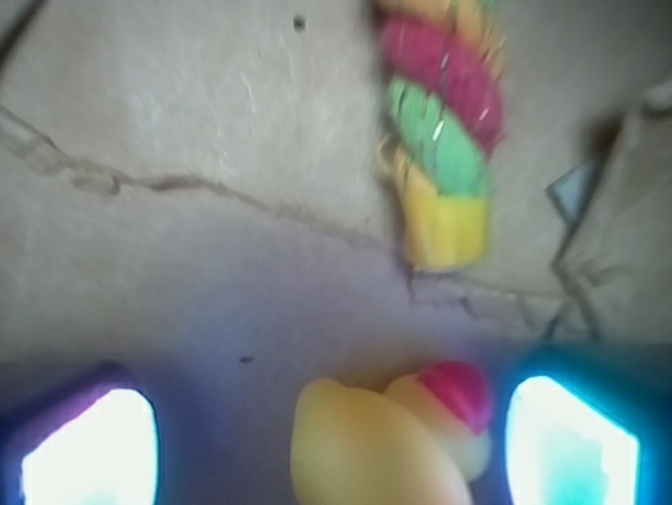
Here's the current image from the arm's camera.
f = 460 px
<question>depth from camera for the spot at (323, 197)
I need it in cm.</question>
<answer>8 centimetres</answer>
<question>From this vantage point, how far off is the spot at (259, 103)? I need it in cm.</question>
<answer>8 centimetres</answer>
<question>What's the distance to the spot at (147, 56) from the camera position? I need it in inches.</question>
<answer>3 inches</answer>
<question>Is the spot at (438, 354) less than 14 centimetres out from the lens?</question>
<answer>yep</answer>
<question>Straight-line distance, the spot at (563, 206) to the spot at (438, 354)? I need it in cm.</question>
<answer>3 centimetres</answer>
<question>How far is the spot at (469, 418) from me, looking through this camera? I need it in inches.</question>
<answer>3 inches</answer>
